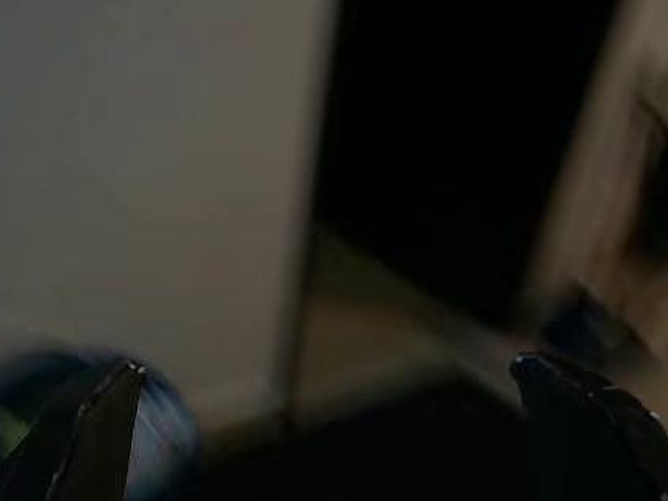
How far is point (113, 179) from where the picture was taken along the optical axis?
88.6 cm

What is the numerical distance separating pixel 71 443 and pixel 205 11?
2.891 ft

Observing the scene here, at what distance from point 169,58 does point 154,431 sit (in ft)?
1.660

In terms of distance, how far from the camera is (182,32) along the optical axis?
866 millimetres

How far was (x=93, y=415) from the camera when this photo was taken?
0.084m

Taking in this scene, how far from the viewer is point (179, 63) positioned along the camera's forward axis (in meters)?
0.879

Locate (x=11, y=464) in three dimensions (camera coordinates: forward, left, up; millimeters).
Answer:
(72, 39, -26)

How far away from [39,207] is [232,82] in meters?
0.326

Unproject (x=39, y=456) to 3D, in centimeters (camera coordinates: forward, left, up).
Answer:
(7.4, 3.6, -2.5)

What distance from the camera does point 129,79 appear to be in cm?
84.6

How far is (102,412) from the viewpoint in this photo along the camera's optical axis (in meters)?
0.087

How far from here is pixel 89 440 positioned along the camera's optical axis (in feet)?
0.267

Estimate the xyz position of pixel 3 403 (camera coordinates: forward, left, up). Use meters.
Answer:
(0.796, 0.435, -0.200)

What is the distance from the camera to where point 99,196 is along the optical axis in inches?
34.77

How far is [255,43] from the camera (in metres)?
0.939
